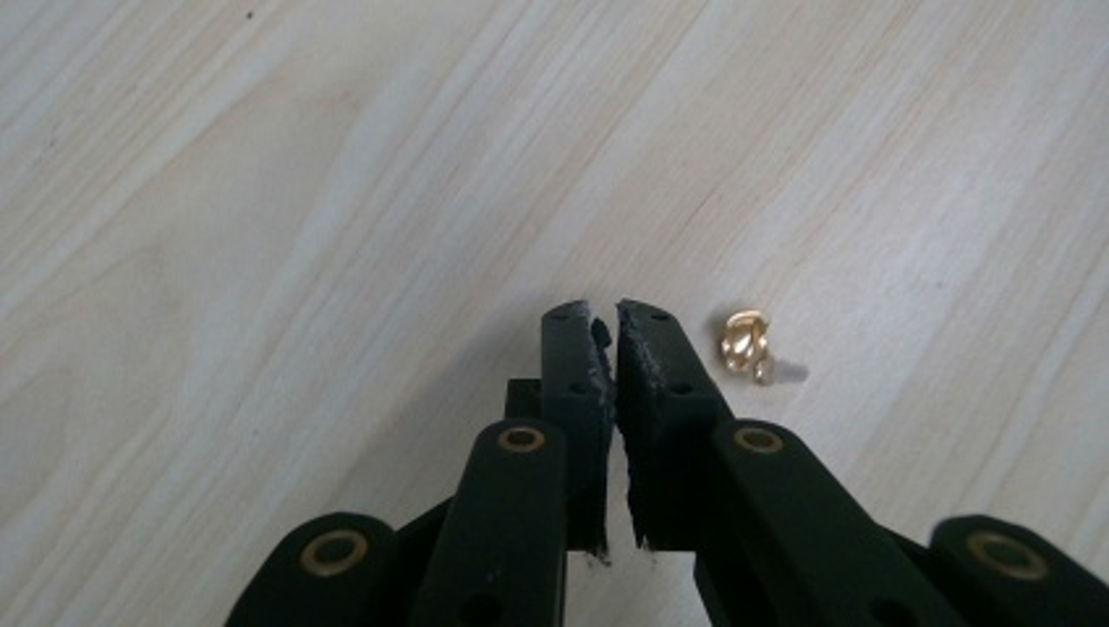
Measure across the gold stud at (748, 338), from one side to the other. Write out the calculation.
Real size ≈ 1.3 cm
Edges: (748, 312), (748, 372)
Size in pixels = 372 − 312 = 60 px
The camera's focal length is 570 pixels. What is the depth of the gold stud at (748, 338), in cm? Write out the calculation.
Distance from the camera = focal length × real size ÷ size in pixels = 570 × 1.3 ÷ 60 = 12.3 cm
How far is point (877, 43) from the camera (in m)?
0.129
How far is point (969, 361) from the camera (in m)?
0.122
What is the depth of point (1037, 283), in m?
0.125
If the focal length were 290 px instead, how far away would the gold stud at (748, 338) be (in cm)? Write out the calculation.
Distance from the camera = focal length × real size ÷ size in pixels = 290 × 1.3 ÷ 60 = 6.3 cm
